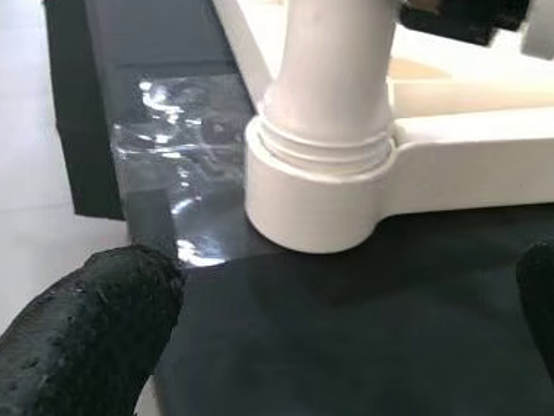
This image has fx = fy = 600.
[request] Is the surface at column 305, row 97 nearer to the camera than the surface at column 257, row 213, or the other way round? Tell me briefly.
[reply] Looks like the surface at column 305, row 97.
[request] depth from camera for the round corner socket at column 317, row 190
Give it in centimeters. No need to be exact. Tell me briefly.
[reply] Roughly 23 cm from the viewpoint.
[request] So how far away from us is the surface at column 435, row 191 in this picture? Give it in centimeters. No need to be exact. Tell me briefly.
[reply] Its depth is about 26 cm.
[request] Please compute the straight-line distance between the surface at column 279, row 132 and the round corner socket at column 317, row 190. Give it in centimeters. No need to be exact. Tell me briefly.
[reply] About 3 cm.
